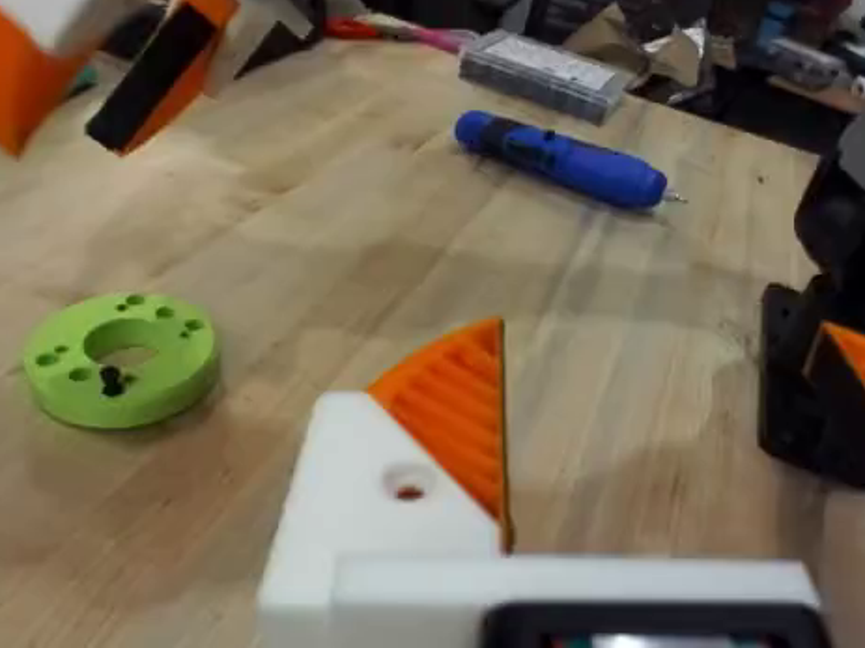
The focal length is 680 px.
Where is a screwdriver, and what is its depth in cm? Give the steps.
Position in the image: (557, 159)
Edge pixels: (454, 125), (669, 196)
Size in the image = √((669 - 454)² + (196 - 125)²) = 226 px
Real size ≈ 21.1 cm
Distance = focal length × real size / size in the image = 680 × 21.1 / 226 = 63.5 cm
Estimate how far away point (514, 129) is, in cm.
63.6
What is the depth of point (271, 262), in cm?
46.0
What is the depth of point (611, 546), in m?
0.340
